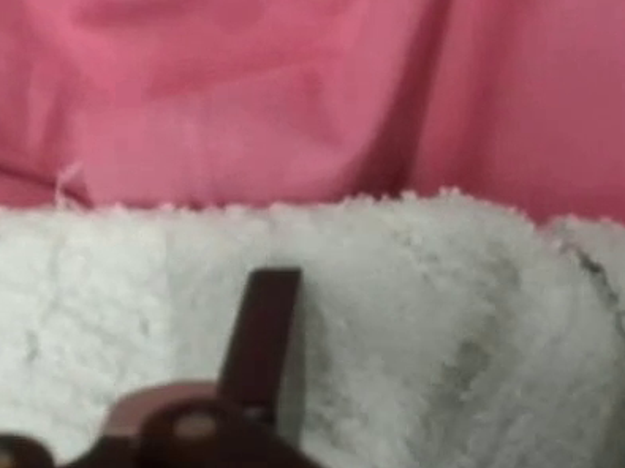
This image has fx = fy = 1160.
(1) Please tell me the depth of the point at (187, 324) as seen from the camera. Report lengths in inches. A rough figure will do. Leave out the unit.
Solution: 6
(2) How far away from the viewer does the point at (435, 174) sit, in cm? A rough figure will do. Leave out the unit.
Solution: 18
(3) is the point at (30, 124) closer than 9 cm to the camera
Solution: Nope.
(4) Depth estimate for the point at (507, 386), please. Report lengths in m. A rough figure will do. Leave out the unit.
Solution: 0.15
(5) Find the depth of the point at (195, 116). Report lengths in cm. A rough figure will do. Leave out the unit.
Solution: 16
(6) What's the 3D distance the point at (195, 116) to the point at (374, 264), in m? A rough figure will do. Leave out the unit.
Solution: 0.03
